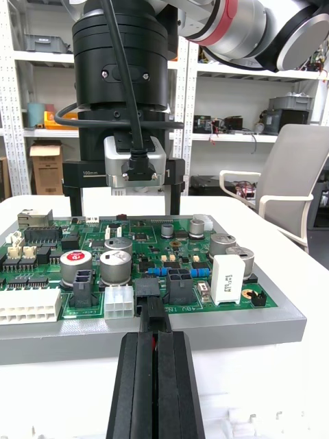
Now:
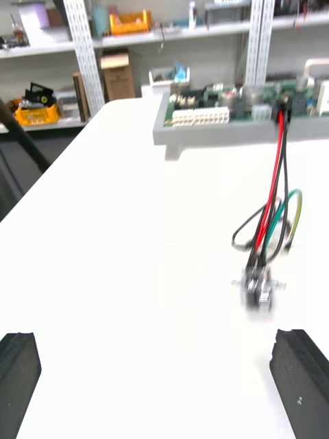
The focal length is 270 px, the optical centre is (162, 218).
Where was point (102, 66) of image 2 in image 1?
[31, 154]
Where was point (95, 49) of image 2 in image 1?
[26, 137]
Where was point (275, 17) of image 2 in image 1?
[194, 132]
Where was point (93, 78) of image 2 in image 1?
[20, 164]
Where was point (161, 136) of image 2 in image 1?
out of view
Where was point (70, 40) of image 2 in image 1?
[1, 126]
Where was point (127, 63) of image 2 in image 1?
[57, 154]
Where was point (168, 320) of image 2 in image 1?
out of view
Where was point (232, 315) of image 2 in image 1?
out of view
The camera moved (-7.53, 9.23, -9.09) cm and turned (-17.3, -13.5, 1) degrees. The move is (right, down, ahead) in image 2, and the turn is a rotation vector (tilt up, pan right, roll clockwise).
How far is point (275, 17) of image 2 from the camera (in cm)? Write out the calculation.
Match in image 1: (194, 132)
Lens distortion: too large to triangulate
Depth by eye ≈ 196.6 cm
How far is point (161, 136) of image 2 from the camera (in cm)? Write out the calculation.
Match in image 1: out of view, so can't triangulate
Depth by eye ≈ 24.7 cm
